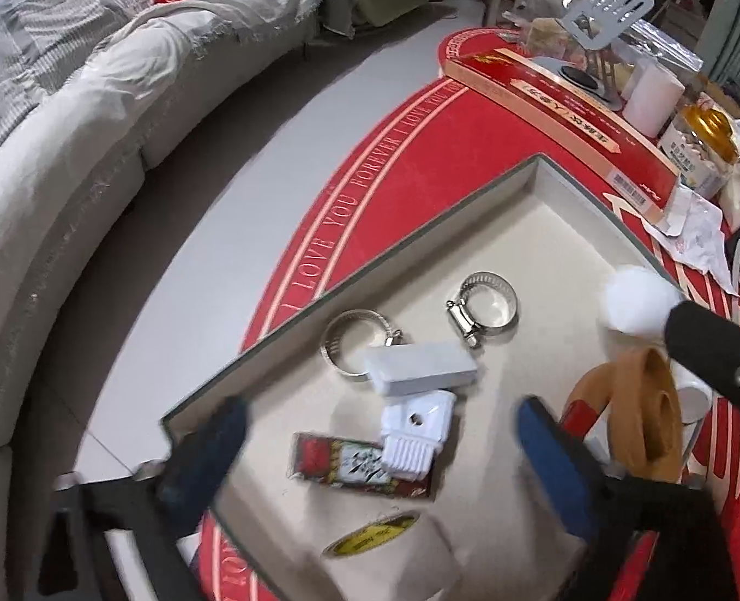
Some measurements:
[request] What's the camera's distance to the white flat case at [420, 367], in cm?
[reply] 14.6 centimetres
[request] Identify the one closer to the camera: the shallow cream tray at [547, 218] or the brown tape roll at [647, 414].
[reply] the brown tape roll
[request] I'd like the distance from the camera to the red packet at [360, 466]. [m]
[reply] 0.138 metres
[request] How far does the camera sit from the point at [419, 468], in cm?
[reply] 12.1 centimetres
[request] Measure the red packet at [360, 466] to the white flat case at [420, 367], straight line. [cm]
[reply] 5.3 centimetres
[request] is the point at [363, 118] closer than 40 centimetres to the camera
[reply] no
